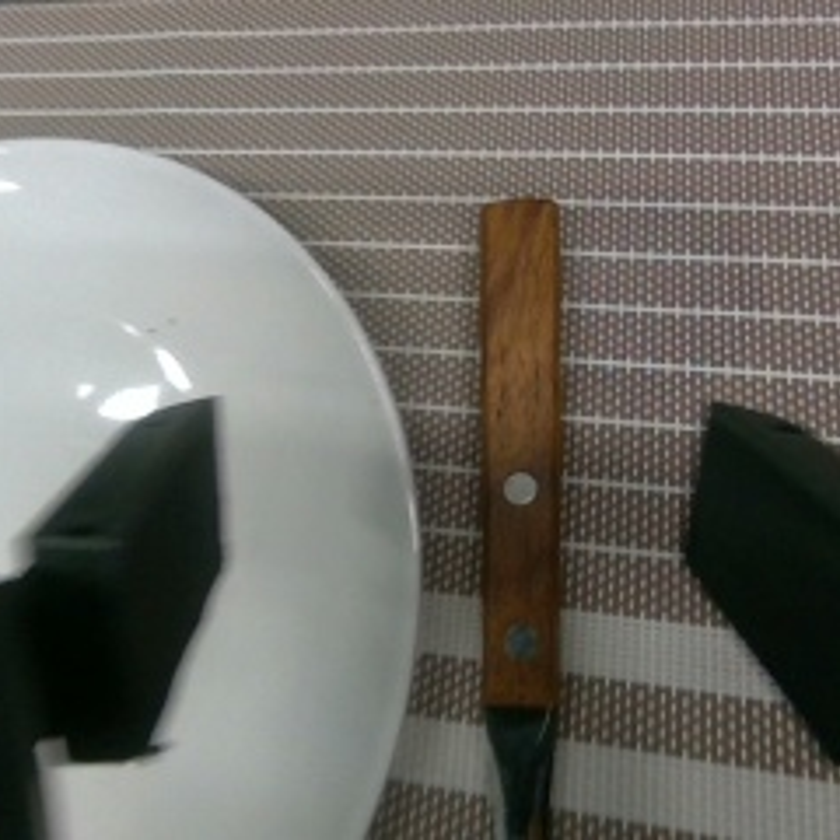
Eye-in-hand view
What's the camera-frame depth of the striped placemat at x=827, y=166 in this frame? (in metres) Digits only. 0.161
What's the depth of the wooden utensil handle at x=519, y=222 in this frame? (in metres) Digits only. 0.154
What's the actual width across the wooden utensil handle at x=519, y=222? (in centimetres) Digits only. 1.4
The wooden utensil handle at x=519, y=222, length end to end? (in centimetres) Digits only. 9.7
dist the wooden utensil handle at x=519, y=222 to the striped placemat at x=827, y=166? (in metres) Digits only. 0.069
